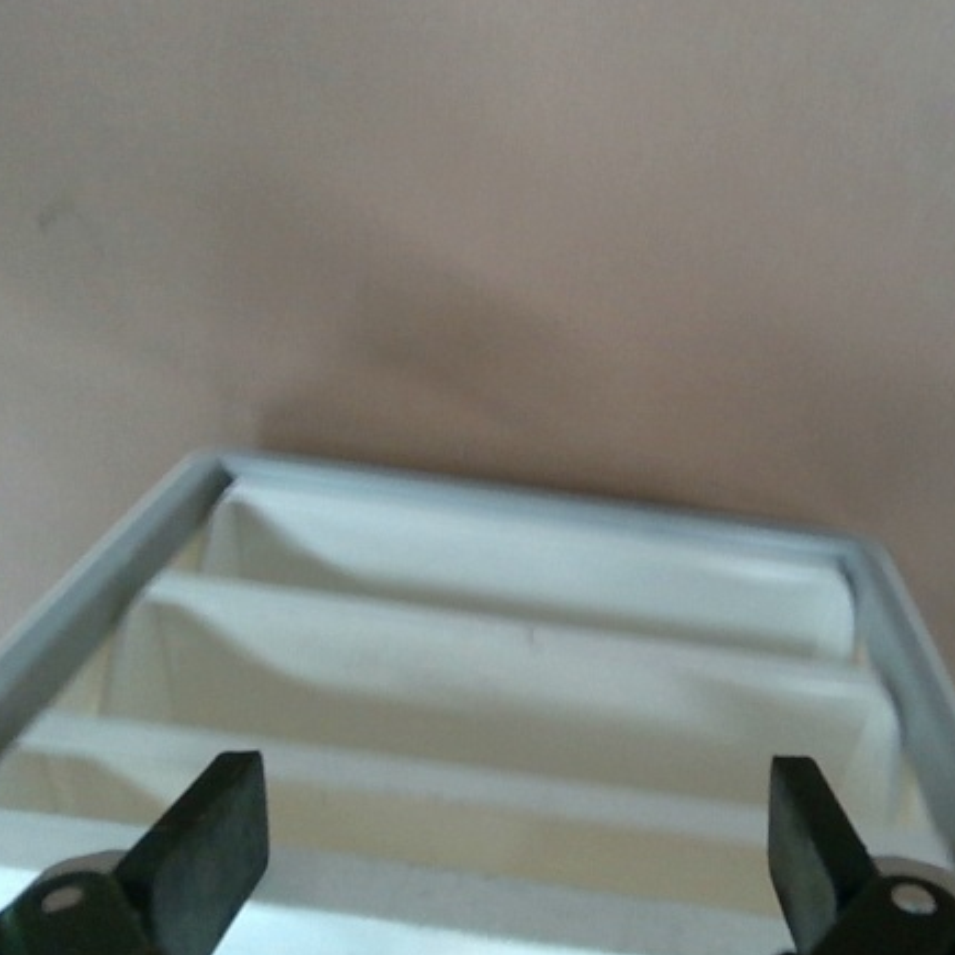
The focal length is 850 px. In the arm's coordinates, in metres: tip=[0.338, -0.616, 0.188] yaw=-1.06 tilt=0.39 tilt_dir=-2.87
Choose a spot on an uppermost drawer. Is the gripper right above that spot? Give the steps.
Uppermost drawer: pixel (525, 940)
Spot straight below the gripper: (592, 413)
Error right in the image ~ 0.003 m
Error up in the image ~ -0.020 m
Image right, in the arm's axes = (cos(yaw), sin(yaw)) = (cos(-1.06), sin(-1.06)) = (0.489, -0.872)
Image up, in the arm's axes = (-sin(yaw), cos(yaw)) = (0.872, 0.489)
Move = error right * image right + error up * image up = 0.003 * (0.489, -0.872) + (-0.020) * (0.872, 0.489) = (-0.016, -0.012) m
Target = tip + move = (0.338, -0.616) + (-0.016, -0.012) = (0.322, -0.628) m
Length of the move = sqrt((-0.016)**2 + (-0.012)**2) = 0.02000 m
Lined up (within 0.02 m)? 0.02000 >= 0.02, so no
